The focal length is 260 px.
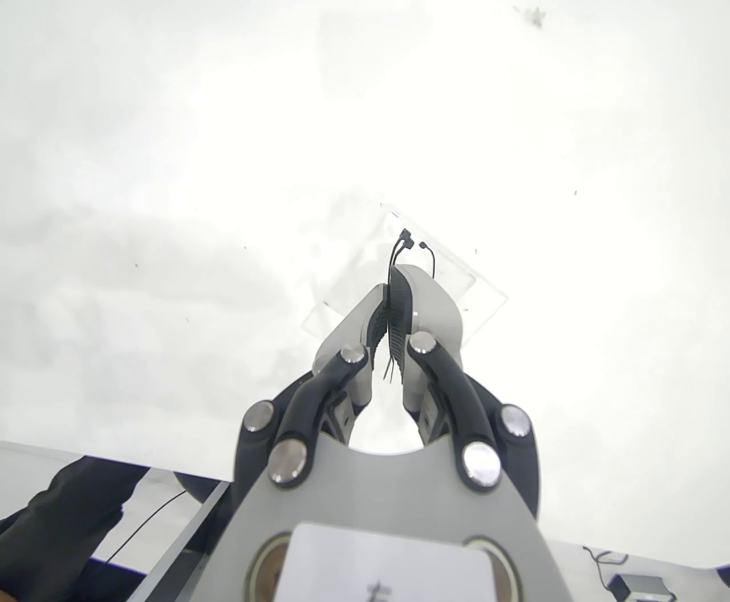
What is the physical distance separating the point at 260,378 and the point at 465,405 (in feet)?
0.642

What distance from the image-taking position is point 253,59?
14.9 centimetres

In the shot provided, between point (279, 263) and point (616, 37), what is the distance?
0.256 m

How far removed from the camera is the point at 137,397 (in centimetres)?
20.9

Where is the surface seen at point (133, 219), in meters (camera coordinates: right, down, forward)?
(-0.170, -0.042, 0.171)

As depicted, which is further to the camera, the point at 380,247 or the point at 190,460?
the point at 190,460

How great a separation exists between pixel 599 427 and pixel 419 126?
0.302 m

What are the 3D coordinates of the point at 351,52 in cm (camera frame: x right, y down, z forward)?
(-2.1, -13.5, 15.0)

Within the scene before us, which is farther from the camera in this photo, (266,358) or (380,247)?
(266,358)

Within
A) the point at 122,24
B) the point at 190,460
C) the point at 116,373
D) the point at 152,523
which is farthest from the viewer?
the point at 152,523

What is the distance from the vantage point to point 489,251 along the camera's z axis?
0.609ft

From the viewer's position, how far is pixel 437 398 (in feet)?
0.227

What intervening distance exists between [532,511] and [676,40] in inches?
10.45

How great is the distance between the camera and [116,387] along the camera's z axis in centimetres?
20.6

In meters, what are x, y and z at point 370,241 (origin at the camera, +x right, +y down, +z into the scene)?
(-0.012, -0.028, 0.181)

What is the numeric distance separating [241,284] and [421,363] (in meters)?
0.165

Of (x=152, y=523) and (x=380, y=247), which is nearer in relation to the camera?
(x=380, y=247)

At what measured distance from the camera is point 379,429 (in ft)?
0.747

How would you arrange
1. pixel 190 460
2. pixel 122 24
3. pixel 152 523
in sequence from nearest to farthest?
pixel 122 24 < pixel 190 460 < pixel 152 523

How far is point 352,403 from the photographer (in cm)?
8.2

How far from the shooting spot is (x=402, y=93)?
0.157m

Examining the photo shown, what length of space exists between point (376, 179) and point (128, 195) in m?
0.163

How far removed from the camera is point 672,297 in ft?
0.660
